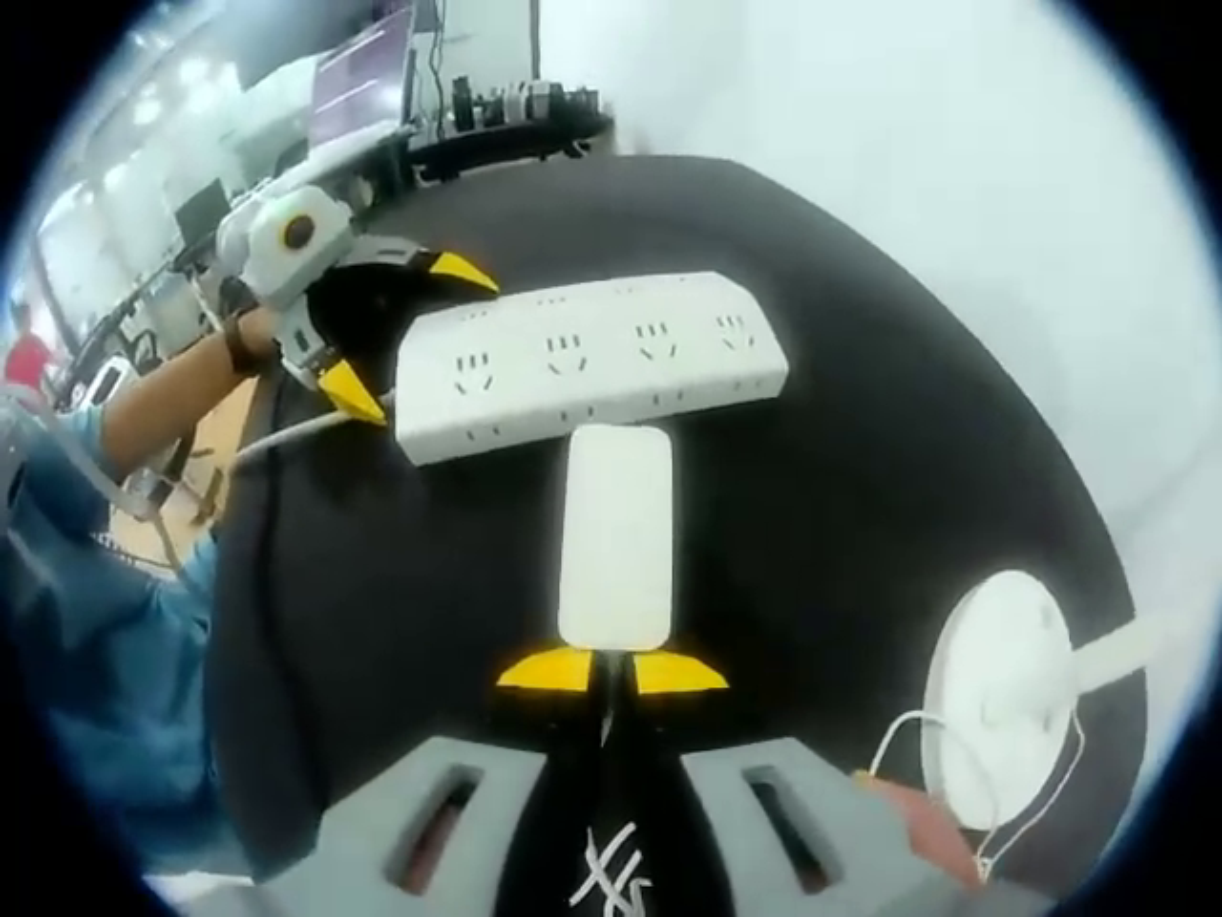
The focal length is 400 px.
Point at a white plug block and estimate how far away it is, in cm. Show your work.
Location: (617, 553)
Edges: (563, 536), (672, 539)
Size in the image = √((672 - 563)² + (539 - 536)²) = 109 px
Actual size ≈ 3.1 cm
Depth = focal length × actual size / size in the image = 400 × 3.1 / 109 = 11.4 cm
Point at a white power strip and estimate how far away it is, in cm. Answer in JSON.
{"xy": [510, 371], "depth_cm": 18.2}
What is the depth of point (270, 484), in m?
0.177
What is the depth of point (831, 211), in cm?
44.2
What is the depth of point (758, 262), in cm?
31.5
